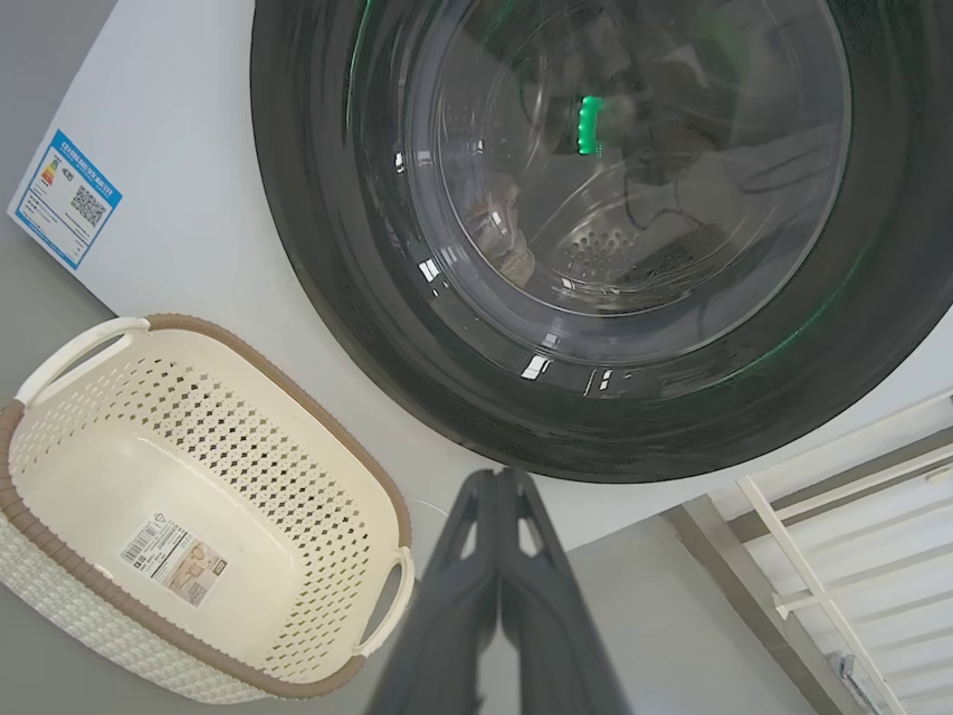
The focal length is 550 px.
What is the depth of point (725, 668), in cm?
130.1
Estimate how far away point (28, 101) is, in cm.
53.3
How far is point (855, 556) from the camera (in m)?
1.556
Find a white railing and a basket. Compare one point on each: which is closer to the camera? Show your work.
White railing: at (916, 559), depth ≈ 149.9 cm
Basket: at (189, 509), depth ≈ 47.4 cm
Compare the depths: 47.4 < 149.9
Answer: basket
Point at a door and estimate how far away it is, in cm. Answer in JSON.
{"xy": [916, 280], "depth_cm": 32.6}
